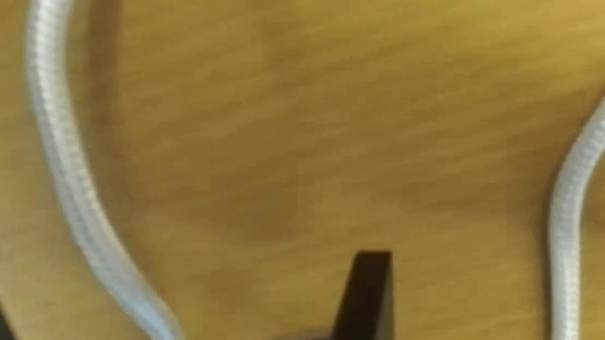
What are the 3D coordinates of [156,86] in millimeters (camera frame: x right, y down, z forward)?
(-31, -18, 185)

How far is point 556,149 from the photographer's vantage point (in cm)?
16.7

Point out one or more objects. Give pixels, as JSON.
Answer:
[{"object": "curved strand", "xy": [48, 46]}]

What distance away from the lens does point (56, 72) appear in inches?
7.03

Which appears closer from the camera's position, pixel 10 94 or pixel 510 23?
pixel 510 23

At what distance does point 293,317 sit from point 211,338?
23mm

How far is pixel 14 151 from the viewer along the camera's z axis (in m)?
0.20

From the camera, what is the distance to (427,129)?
173 millimetres

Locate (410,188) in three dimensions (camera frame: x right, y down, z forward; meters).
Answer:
(0.024, 0.004, 0.179)

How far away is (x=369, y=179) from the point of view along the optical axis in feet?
0.59

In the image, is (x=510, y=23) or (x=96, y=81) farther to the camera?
(x=96, y=81)

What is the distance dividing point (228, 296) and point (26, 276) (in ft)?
0.17

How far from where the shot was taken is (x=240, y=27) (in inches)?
6.87

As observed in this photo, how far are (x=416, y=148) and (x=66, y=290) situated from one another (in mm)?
97

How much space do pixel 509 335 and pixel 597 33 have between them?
0.08 metres

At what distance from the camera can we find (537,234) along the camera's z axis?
6.92 inches

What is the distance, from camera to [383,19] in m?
0.17
